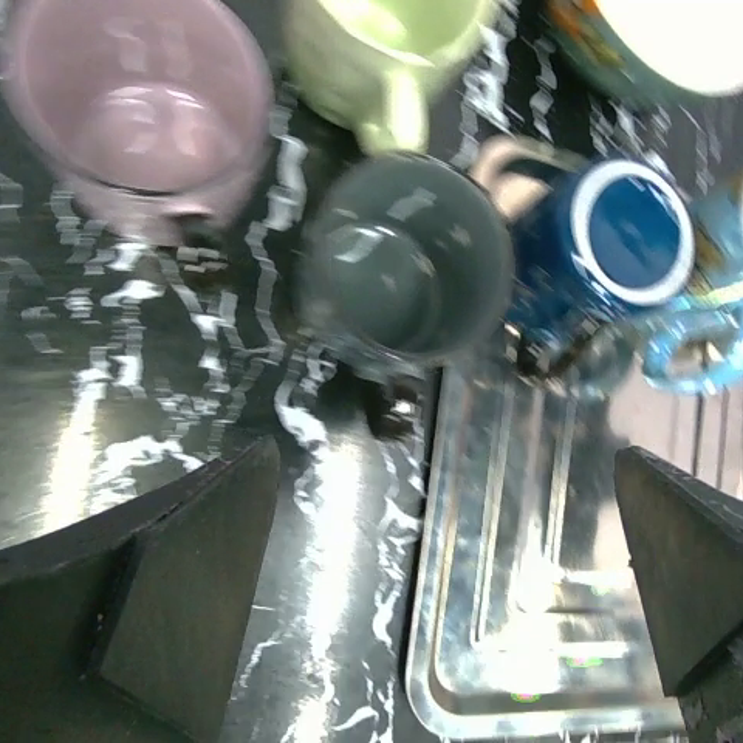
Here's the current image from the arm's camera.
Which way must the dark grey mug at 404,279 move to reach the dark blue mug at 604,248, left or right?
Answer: Right.
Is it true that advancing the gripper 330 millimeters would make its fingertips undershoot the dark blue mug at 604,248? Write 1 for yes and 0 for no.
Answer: 0
